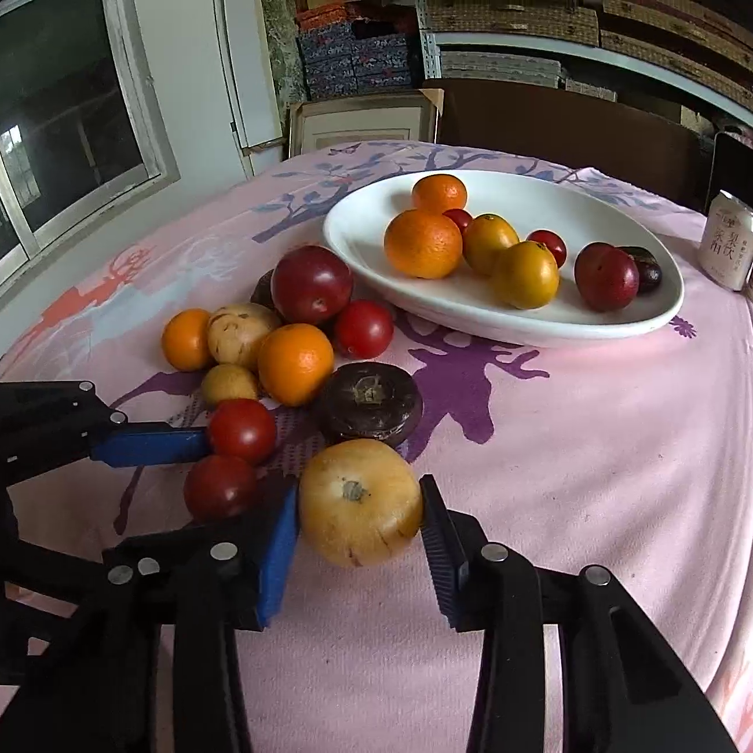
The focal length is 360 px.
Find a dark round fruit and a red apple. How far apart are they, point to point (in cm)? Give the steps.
Dark round fruit: pixel (366, 401), depth: about 13.9 cm
Red apple: pixel (311, 283), depth: about 15.2 cm
Gap in the image plane: about 5.7 cm
Depth gap = 15.2 - 13.9 = 1.3 cm
Straight-line distance = sqrt(gap in the image plane^2 + depth gap^2) = sqrt(5.7^2 + 1.3^2) = 5.8 cm
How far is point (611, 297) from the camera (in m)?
0.158
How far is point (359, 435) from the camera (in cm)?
13.1
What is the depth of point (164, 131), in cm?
85.3
